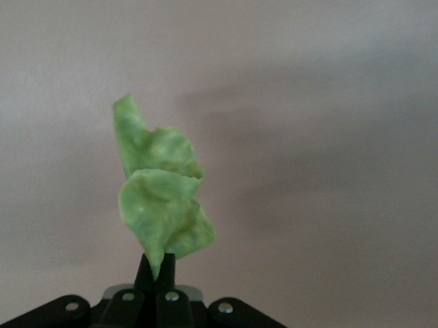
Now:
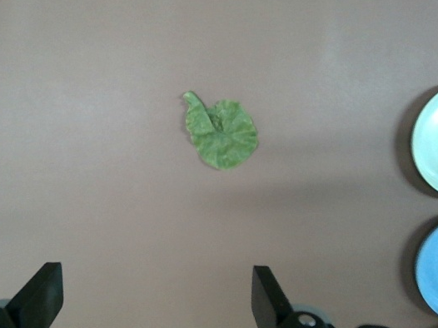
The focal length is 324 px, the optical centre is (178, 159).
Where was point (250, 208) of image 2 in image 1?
[245, 281]
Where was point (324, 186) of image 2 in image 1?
[366, 237]
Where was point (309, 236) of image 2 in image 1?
[343, 315]
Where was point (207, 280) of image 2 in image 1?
out of view
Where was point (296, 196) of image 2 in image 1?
[321, 257]
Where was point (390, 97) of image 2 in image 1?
out of view
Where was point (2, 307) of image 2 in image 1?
on the gripper
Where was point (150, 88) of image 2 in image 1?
[53, 100]
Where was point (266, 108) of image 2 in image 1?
[260, 116]
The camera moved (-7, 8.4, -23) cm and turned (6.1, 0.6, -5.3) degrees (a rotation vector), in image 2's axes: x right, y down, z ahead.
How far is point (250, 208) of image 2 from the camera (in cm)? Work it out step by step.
Match in image 1: (245, 281)
Lens distortion: small
Without the rotation = (245, 281) rotated by (-6.1, -0.6, 5.3) degrees = (231, 328)
Shift in y = 328 - 208 = 120 px
Pixels from centre = 328 - 159 = 169 px
Depth = (focal length * move down - pixels from centre * move ahead) / shift = (324 * 8.4 - 169 * (-23)) / 120 = (2721.6 - (-3887)) / 120 = 6608.6 / 120 = 55.1 cm
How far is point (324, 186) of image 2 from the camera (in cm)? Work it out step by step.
Match in image 1: (366, 237)
Lens distortion: small
Without the rotation = (366, 237) rotated by (-6.1, -0.6, 5.3) degrees = (358, 292)
Shift in y = 292 - 186 = 106 px
Pixels from centre = 292 - 159 = 133 px
Depth = (focal length * move down - pixels from centre * move ahead) / shift = (324 * 8.4 - 133 * (-23)) / 106 = (2721.6 - (-3059)) / 106 = 5780.6 / 106 = 54.5 cm
